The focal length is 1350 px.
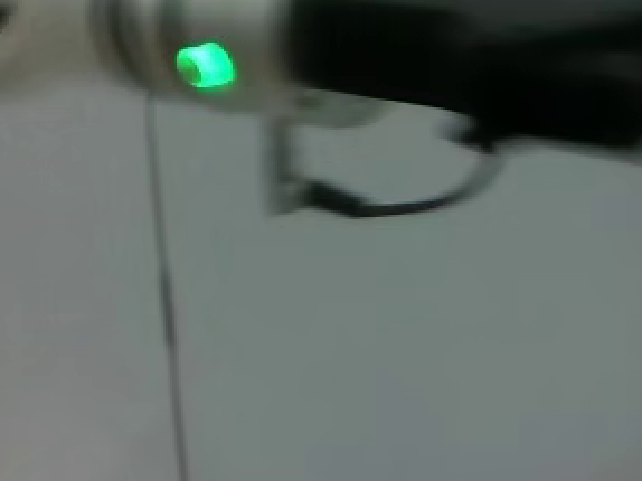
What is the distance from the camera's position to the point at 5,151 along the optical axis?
79.0 cm

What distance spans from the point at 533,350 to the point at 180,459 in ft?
0.78

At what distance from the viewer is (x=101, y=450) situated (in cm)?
81.2

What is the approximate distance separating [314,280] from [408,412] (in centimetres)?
10.5

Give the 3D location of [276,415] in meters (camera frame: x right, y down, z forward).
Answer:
(-0.028, 0.108, 0.836)

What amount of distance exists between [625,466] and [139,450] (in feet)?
1.06

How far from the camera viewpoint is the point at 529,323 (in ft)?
2.87

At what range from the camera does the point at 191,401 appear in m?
0.82

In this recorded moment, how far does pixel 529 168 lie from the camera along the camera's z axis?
0.87m

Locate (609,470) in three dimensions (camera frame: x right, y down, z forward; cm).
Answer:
(19.2, 15.4, 89.2)

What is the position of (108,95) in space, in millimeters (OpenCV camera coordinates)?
(-123, -85, 800)

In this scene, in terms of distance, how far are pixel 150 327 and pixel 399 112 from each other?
202 millimetres

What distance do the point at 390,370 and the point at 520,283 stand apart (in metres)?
0.10

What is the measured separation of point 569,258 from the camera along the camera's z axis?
87.8cm

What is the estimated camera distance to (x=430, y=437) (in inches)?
33.90

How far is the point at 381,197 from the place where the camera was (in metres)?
0.85

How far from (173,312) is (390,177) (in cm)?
15.8

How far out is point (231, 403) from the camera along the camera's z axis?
0.83 meters
